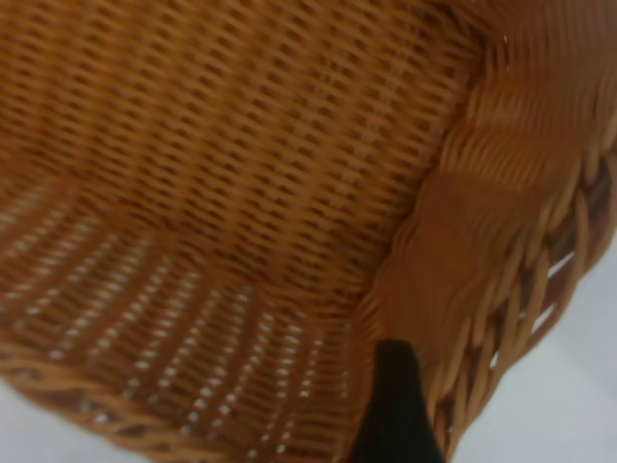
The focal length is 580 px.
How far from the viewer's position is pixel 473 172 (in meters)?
0.193

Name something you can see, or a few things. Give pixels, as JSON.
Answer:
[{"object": "woven wall", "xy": [482, 241]}]

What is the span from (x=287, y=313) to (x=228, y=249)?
3.7 centimetres

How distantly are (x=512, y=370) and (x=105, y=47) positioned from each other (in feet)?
0.694

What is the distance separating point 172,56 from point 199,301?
0.096m

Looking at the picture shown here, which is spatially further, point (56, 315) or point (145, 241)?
point (145, 241)

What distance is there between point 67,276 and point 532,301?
154 millimetres

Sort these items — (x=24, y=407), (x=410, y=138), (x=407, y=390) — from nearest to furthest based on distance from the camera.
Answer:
(x=407, y=390)
(x=410, y=138)
(x=24, y=407)

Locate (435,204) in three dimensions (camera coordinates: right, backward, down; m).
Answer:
(0.047, -0.209, -0.011)

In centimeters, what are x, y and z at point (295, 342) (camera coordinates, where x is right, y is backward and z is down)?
(-0.3, -22.4, 4.1)

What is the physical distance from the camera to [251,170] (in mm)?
235

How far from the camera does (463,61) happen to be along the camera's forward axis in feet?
0.701

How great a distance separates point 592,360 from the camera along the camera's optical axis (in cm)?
23.9

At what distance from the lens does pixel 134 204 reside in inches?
9.70

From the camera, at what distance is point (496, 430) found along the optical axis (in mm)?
252

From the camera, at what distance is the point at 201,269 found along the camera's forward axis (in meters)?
0.238

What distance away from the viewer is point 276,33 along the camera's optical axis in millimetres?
222
